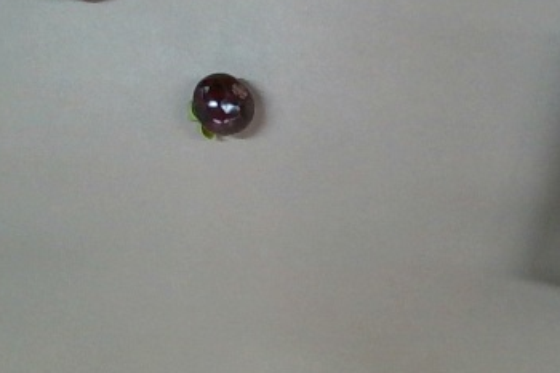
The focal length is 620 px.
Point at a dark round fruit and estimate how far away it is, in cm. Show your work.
Location: (221, 103)
Edge pixels: (192, 104), (253, 104)
Size in pixels = 253 − 192 = 61 px
True size ≈ 5.7 cm
Depth = focal length × true size ÷ size in pixels = 620 × 5.7 ÷ 61 = 57.9 cm
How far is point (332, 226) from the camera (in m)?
0.645
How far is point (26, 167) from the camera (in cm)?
66.6
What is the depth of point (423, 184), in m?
0.633
